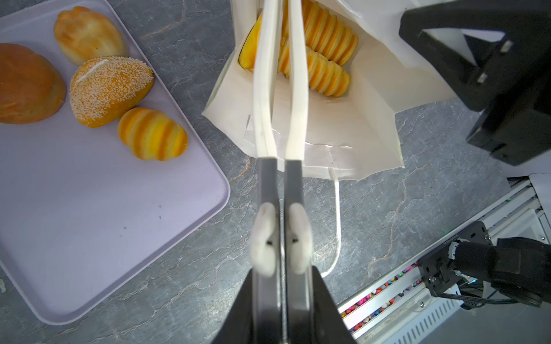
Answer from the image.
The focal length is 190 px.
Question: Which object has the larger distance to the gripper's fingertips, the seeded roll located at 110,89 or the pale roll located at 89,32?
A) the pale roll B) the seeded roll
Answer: A

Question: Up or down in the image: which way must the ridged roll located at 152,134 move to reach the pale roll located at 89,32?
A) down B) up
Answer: B

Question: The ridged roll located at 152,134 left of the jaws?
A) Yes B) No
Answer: A

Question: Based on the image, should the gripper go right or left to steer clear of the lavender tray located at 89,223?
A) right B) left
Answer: A

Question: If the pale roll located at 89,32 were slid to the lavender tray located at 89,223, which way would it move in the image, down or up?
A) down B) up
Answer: A

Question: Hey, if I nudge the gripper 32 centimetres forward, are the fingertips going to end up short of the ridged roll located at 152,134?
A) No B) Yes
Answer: A

